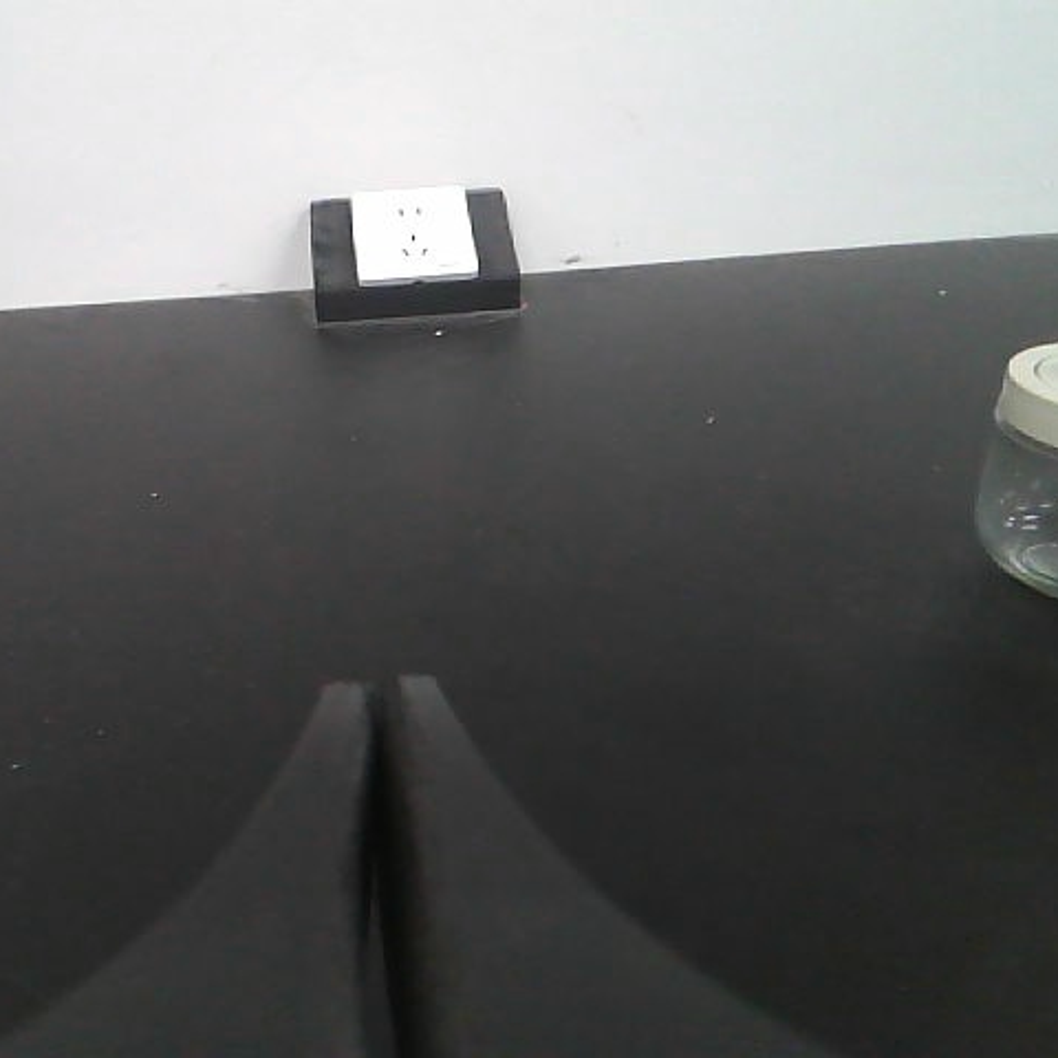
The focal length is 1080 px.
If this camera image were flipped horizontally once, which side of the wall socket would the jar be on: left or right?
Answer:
left
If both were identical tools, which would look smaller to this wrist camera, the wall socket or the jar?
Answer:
the wall socket
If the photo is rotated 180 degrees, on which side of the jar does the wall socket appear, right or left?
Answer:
right
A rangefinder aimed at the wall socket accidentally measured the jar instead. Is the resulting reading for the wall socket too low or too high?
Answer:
too low
